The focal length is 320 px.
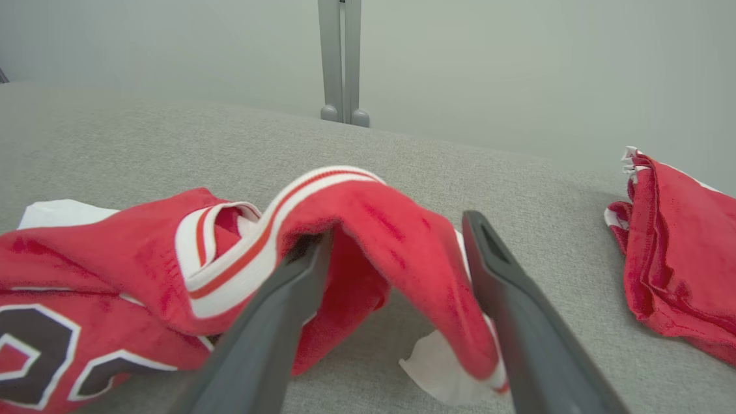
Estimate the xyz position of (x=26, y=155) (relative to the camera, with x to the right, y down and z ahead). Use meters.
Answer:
(-0.334, -0.050, 0.310)

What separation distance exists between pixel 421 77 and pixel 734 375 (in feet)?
1.875

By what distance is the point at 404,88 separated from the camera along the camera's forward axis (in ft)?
2.068

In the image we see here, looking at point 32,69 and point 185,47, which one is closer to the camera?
point 185,47

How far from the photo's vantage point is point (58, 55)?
2.595ft

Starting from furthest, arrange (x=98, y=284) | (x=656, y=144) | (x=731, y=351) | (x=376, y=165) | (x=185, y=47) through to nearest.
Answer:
(x=185, y=47), (x=656, y=144), (x=376, y=165), (x=731, y=351), (x=98, y=284)

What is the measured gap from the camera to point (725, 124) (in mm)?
515

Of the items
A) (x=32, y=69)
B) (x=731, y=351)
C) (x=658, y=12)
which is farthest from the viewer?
(x=32, y=69)

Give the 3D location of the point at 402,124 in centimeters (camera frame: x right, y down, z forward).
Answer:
(7.3, -17.9, 68.3)

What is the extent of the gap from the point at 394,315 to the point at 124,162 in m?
0.289

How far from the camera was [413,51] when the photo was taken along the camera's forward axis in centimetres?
58.0

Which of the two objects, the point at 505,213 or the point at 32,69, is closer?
the point at 505,213

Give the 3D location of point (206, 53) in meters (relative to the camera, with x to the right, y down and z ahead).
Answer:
(-0.351, -0.332, 0.691)

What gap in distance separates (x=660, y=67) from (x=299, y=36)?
0.646 meters

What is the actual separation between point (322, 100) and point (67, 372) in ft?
2.102

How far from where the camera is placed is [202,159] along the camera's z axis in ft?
1.031

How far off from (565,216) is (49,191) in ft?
1.486

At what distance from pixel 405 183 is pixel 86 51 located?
92.2cm

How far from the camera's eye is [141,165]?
30.5cm

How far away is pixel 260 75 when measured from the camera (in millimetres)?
694

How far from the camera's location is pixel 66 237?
0.150m

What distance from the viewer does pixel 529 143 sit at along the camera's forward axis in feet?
2.087

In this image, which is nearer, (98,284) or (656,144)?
(98,284)
